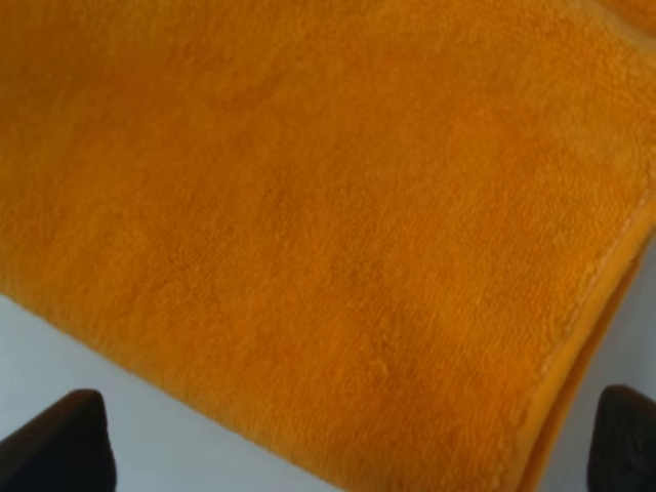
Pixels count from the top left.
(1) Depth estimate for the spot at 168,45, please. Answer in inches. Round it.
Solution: 8 inches
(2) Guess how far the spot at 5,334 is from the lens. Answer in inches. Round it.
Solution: 9 inches
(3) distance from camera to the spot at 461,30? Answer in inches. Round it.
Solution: 7 inches
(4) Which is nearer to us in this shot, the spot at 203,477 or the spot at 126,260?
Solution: The spot at 126,260
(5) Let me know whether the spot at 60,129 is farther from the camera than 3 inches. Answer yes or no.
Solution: Yes
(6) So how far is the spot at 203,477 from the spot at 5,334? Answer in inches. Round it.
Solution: 3 inches
